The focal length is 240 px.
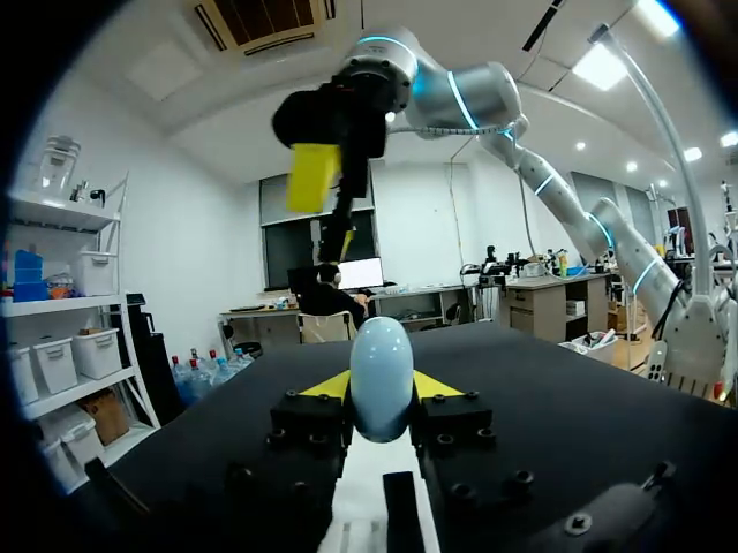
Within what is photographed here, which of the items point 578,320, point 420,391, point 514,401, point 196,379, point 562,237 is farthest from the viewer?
point 562,237

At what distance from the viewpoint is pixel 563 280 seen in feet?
4.900

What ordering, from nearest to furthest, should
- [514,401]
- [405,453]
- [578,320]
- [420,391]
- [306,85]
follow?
[420,391] → [405,453] → [514,401] → [306,85] → [578,320]

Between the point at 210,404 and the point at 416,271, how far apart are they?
103.23 inches

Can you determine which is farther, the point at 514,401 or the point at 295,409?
the point at 514,401

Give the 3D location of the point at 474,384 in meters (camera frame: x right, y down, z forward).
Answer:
(0.142, 0.156, 0.325)

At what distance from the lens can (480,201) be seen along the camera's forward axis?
9.020 feet

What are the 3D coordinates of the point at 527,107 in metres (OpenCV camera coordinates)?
(1.490, -1.760, 1.641)

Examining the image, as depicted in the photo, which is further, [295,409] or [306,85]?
[306,85]

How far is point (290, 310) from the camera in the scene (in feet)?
7.185

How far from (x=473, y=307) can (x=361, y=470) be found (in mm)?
2543

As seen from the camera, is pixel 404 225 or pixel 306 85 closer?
pixel 306 85

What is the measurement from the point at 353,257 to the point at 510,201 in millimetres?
2172

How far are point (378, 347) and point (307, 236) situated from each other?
3143mm

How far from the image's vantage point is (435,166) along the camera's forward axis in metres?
2.856

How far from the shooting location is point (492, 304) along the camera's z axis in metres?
2.404

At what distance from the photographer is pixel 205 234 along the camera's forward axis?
2113 mm

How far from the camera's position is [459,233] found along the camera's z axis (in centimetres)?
280.8

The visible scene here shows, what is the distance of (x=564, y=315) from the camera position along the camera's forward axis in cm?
151.0

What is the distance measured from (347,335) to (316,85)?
6.653 feet

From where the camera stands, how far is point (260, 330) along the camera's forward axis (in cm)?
266.5

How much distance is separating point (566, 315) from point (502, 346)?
1.759m

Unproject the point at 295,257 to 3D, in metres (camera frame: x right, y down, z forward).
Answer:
(-1.101, -0.311, 3.024)
